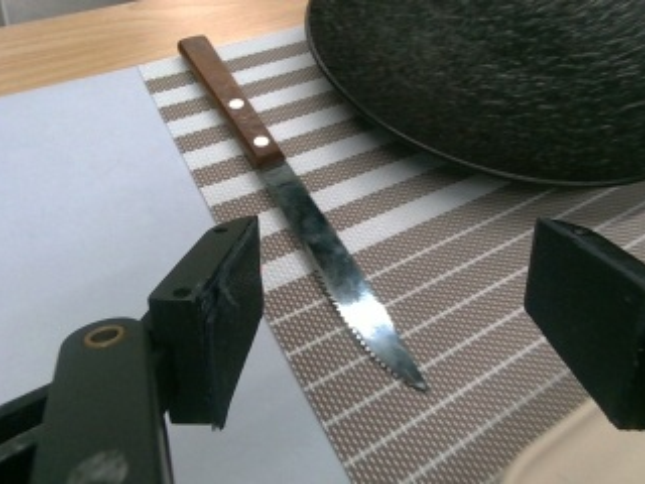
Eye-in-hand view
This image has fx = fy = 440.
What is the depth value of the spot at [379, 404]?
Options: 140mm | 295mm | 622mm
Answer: 140mm
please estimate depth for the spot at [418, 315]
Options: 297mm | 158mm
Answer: 158mm
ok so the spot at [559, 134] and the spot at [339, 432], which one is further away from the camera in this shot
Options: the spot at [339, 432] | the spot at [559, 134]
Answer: the spot at [559, 134]
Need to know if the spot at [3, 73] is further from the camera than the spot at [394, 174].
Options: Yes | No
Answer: Yes
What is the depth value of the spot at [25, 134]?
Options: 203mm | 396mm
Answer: 203mm
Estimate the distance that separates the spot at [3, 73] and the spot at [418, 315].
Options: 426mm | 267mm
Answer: 267mm
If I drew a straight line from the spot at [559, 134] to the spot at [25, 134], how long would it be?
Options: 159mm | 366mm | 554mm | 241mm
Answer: 241mm
